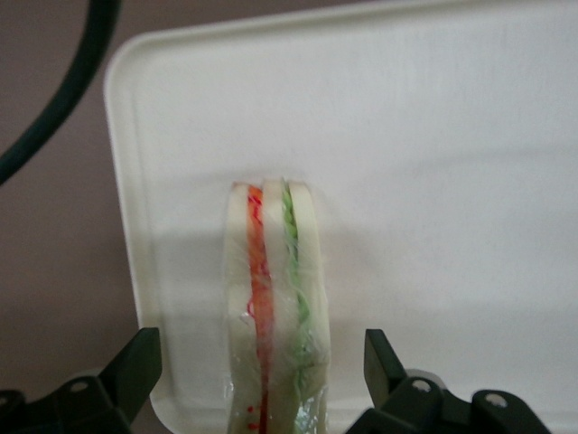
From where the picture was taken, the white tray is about 20 cm away.
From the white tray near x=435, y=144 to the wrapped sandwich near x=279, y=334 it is 14 cm.
